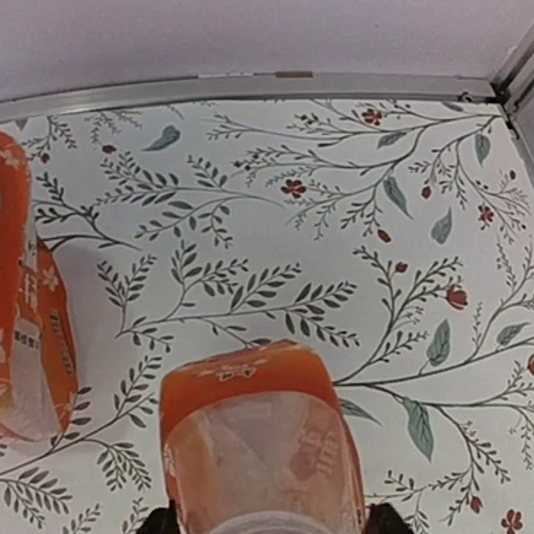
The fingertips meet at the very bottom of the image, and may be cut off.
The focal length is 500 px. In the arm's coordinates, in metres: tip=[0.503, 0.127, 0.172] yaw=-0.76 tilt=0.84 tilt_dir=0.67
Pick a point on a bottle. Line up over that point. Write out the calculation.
Bottle: pixel (264, 481)
Spot straight below the gripper: (271, 527)
Gap right in the picture ≈ 0.000 m
Gap up in the picture ≈ 0.010 m
Picture right, in the arm's axes = (cos(yaw), sin(yaw)) = (cos(-0.76), sin(-0.76)) = (0.725, -0.689)
Picture up, in the arm's axes = (-sin(yaw), cos(yaw)) = (0.689, 0.725)
Move = gap right · picture right + gap up · picture up = 0.000 · (0.725, -0.689) + 0.010 · (0.689, 0.725) = (0.007, 0.007) m
New position = tip + move = (0.503, 0.127) + (0.007, 0.007) = (0.510, 0.134) m
Distance to move = √(0.007² + 0.007²) = 0.010 m
Lined up already (within 0.02 m)? 0.010 < 0.02, so yes
